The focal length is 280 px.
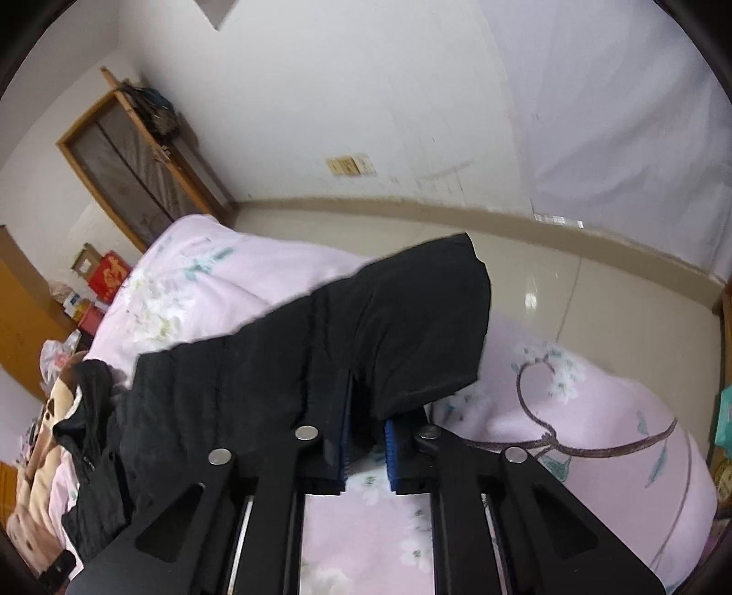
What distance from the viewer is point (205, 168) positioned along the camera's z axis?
2123 millimetres

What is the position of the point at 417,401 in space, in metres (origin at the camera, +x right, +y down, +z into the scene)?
(0.018, 0.031, 0.090)

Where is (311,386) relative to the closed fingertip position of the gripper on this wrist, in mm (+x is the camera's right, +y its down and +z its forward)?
(-29, 5, 15)

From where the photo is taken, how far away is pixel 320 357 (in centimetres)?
14.6

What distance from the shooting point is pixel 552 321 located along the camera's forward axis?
0.638 metres

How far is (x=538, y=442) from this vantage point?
10.2 centimetres

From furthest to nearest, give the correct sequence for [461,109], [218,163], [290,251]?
[218,163] > [461,109] > [290,251]

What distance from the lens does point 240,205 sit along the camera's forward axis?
233.1cm

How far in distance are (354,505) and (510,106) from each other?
772 mm

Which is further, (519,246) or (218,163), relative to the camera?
(218,163)

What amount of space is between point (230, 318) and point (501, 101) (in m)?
0.722

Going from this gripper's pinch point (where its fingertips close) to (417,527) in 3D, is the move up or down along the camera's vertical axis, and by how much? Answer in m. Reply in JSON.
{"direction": "down", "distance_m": 0.066}

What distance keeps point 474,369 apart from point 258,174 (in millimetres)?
1897

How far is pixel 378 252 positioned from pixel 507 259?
1.629ft

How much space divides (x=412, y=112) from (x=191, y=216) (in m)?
0.874

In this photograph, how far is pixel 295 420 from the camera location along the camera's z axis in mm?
139

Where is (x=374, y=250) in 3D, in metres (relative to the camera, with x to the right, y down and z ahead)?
(0.045, -0.229, 1.116)

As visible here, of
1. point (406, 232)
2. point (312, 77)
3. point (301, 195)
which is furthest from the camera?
point (301, 195)

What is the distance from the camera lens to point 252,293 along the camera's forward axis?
273 millimetres

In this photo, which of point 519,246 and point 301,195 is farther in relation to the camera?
point 301,195

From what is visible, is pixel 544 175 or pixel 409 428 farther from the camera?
pixel 544 175

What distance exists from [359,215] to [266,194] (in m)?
0.903

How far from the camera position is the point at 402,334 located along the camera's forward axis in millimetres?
112

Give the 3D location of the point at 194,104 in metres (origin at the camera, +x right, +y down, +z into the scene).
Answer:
(-1.117, -1.345, 1.242)

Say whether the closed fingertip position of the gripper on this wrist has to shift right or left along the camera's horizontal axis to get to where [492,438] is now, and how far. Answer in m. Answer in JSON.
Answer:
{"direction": "right", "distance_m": 0.061}

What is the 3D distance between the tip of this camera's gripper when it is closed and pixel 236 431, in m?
0.095

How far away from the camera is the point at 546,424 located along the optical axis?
0.348 feet
